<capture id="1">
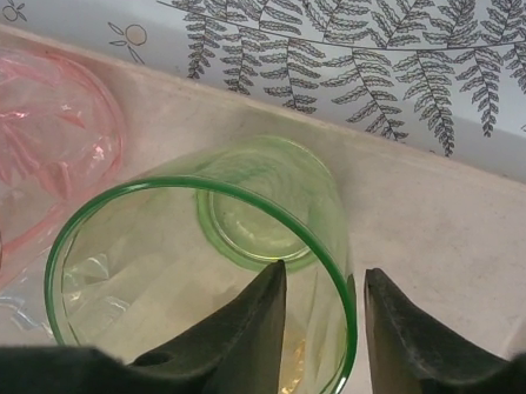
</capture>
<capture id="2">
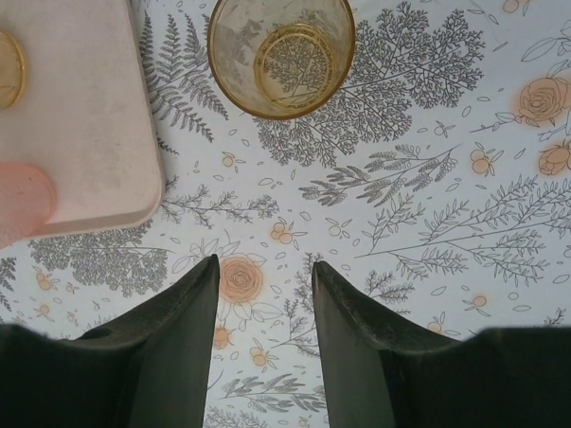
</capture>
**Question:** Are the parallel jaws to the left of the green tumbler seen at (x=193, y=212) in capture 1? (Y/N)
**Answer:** N

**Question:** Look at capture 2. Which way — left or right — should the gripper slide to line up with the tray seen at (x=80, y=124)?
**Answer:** left

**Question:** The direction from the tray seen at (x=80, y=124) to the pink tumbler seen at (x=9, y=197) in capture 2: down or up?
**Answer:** down

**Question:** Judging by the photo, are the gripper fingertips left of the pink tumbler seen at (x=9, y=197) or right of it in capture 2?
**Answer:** right

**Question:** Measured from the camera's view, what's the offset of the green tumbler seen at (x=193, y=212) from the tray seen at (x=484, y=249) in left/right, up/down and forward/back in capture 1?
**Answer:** left: 5.0 inches, up: 0.6 inches, back: 0.2 inches

